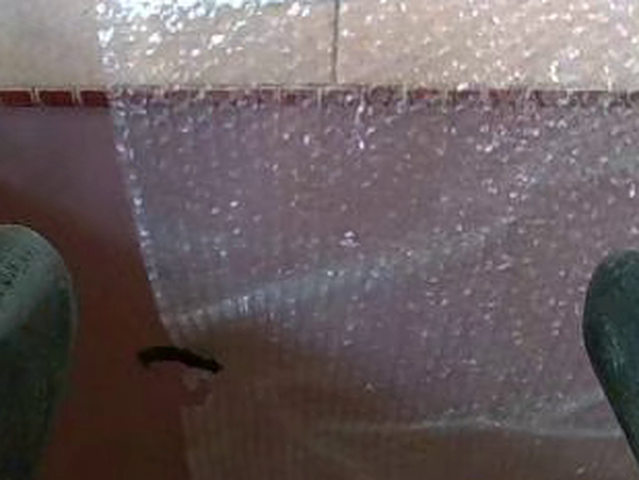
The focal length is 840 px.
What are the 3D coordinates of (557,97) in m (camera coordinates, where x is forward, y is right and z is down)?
(0.400, 0.113, -0.068)

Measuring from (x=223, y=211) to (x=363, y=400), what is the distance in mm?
199

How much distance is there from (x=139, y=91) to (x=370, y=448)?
1.113 ft

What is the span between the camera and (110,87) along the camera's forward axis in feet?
1.322

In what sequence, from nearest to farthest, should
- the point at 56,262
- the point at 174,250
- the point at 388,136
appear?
the point at 56,262 < the point at 388,136 < the point at 174,250

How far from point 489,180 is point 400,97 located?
0.073 metres

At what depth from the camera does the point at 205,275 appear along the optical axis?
0.486 meters

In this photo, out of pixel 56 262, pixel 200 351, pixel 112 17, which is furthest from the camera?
pixel 200 351

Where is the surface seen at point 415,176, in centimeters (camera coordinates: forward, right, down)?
(44.0, 5.0, -3.4)

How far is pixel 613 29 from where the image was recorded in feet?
1.210

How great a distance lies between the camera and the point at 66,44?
1.274ft

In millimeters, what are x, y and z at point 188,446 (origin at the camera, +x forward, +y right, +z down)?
(619, -99, 155)

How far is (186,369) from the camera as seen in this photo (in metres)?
0.558

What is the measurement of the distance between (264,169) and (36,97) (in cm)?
12.1

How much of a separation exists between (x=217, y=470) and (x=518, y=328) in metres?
0.267

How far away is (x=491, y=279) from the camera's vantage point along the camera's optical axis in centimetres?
49.3

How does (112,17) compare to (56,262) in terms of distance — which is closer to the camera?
(56,262)

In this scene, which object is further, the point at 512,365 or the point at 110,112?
the point at 512,365

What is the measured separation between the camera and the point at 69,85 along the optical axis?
404 mm

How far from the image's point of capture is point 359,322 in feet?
1.711

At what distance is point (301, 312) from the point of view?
20.20 inches

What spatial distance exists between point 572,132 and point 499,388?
210 mm

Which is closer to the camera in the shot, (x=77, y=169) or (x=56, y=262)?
(x=56, y=262)
